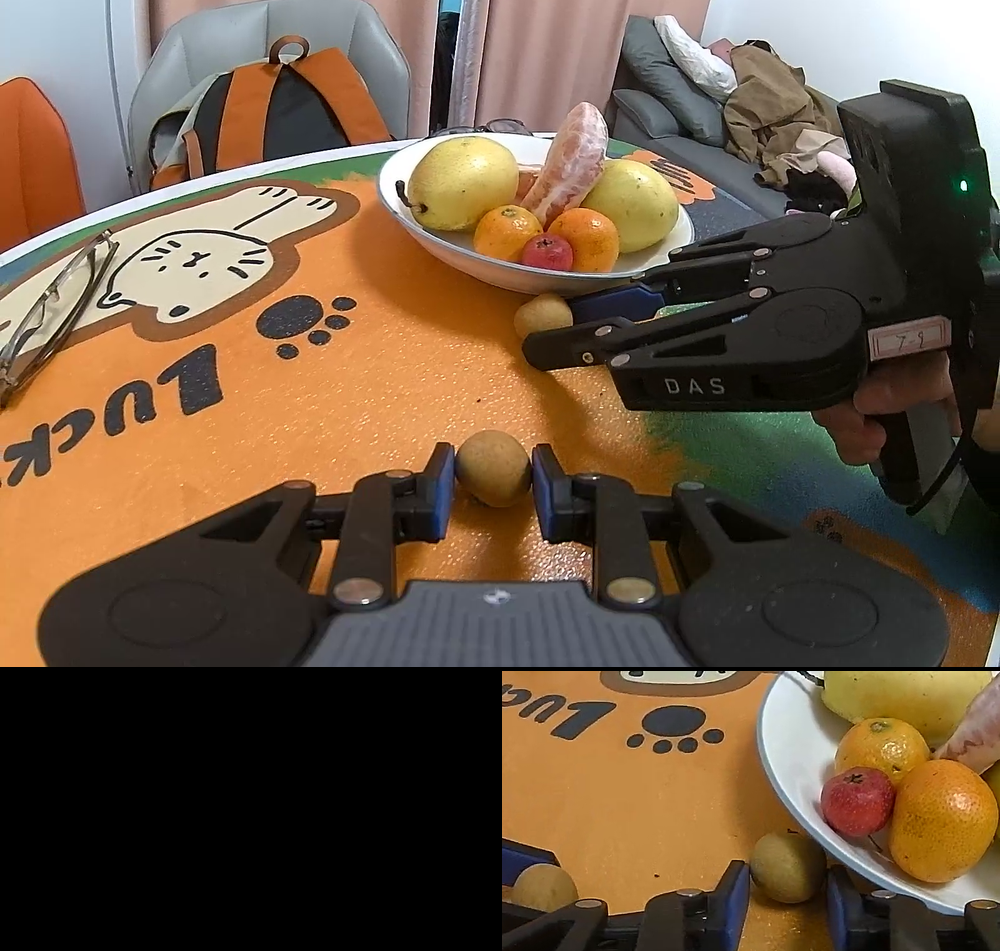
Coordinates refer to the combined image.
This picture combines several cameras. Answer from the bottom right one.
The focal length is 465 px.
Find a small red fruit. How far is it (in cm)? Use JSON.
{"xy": [856, 801], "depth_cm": 15.4}
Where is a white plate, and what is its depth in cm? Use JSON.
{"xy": [783, 737], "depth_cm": 19.0}
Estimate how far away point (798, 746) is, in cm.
19.4
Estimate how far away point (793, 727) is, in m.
0.20
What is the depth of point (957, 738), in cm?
16.3
